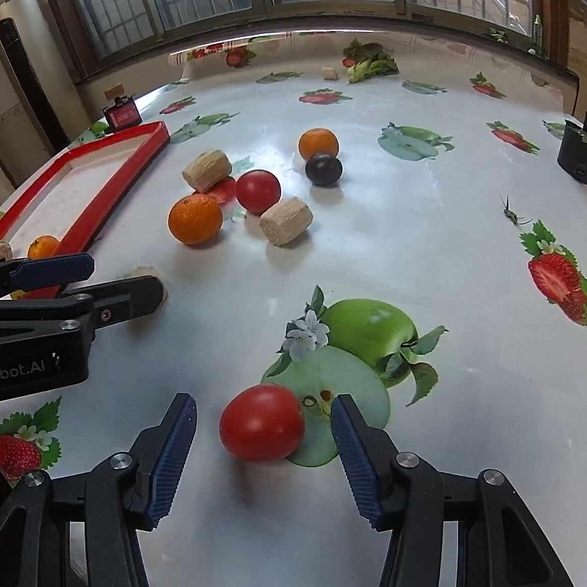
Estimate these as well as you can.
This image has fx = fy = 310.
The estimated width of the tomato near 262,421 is 0.032 m.
